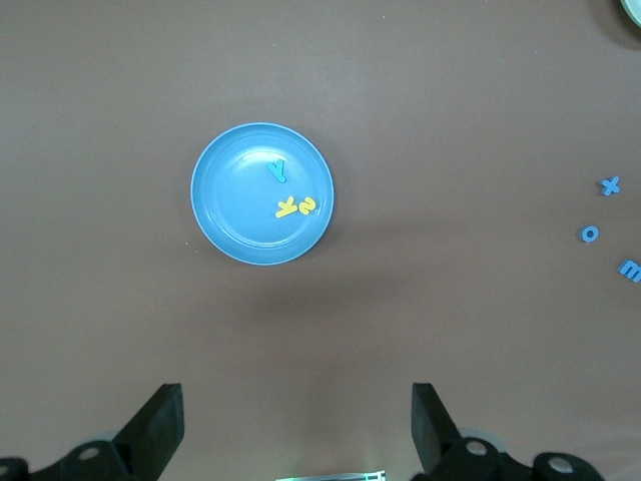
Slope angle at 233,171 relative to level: 2 degrees
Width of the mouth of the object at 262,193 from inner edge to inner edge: 186 mm
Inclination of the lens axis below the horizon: 77 degrees
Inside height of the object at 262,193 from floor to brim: 14 mm
